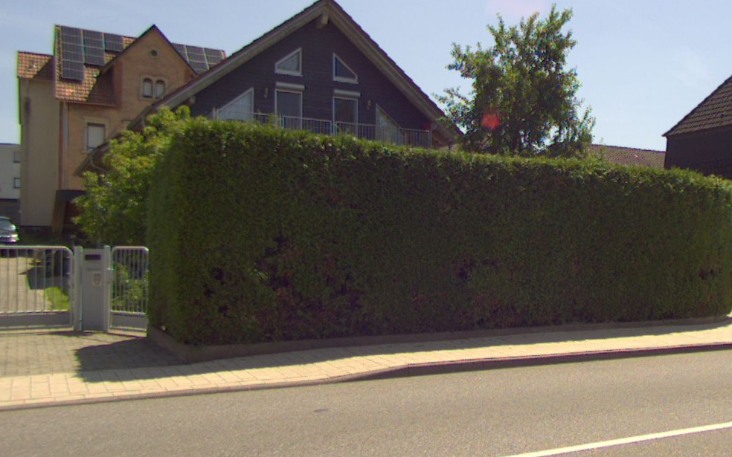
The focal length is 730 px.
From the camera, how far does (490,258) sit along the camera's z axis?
10.8 metres

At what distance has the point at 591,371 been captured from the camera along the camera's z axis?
8.31 meters

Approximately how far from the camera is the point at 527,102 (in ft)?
65.4

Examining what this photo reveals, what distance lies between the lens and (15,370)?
27.5 feet

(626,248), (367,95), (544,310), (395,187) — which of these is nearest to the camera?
(395,187)

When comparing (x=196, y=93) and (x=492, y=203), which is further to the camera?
(x=196, y=93)

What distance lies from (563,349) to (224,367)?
164 inches

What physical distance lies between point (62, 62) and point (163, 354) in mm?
38614

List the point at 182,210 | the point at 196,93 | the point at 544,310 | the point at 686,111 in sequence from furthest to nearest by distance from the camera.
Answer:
1. the point at 686,111
2. the point at 196,93
3. the point at 544,310
4. the point at 182,210

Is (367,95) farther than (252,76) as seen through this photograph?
Yes

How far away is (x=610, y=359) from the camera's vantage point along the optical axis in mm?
9028

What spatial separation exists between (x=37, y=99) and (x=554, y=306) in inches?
1689

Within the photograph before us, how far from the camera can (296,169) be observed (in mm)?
9628

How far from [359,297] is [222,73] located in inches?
587

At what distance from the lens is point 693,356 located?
921 centimetres

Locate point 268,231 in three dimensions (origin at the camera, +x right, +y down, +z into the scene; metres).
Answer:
(-1.19, 0.04, 9.43)

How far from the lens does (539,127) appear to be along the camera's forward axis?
2350 centimetres

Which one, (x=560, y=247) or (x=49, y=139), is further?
(x=49, y=139)

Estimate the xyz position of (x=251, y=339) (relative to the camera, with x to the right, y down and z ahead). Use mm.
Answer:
(-1411, 1336, 9385)

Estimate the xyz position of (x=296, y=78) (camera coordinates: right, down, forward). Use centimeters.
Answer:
(-218, -463, 2419)

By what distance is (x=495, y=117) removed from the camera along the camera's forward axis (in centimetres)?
1985

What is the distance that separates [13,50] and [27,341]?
41.9 meters

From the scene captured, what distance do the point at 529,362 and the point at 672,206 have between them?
550 centimetres
